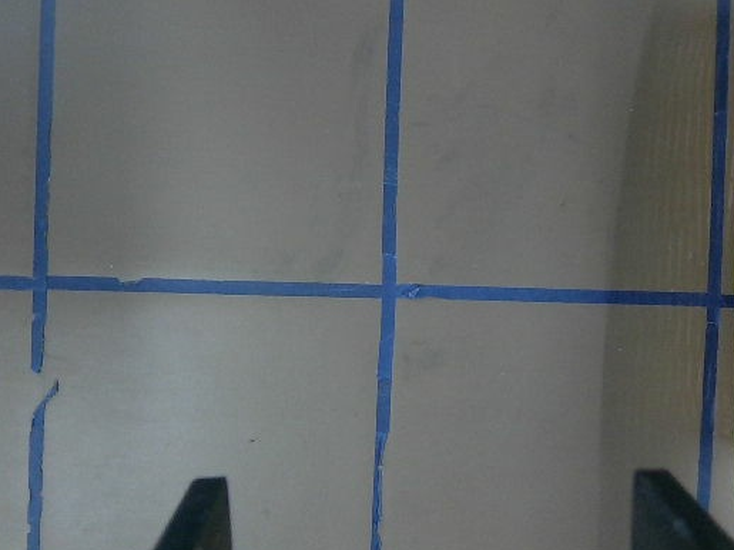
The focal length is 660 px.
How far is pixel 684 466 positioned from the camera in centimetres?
48.0

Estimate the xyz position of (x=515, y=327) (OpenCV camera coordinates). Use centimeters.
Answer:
(10.6, 3.7, 47.3)

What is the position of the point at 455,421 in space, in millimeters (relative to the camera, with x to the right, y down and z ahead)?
(63, 104, 476)

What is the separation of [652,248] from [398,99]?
21.1 cm

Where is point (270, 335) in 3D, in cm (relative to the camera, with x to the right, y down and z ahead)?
(-6.8, 4.3, 47.0)

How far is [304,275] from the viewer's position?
468 mm

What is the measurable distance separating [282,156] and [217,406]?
18.3cm

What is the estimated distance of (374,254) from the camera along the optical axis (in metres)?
0.469

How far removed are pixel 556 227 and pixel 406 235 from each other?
107 mm

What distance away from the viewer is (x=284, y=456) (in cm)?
47.5

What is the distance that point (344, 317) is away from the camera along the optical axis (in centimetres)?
47.1

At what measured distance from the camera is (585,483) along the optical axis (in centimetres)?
48.0

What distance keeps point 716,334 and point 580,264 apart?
111mm

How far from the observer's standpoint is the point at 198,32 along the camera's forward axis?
0.458 meters

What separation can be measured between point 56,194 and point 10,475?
200 mm

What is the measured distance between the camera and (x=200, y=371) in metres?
0.471

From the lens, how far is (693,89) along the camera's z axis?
466mm

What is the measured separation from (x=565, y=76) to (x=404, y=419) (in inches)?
10.64
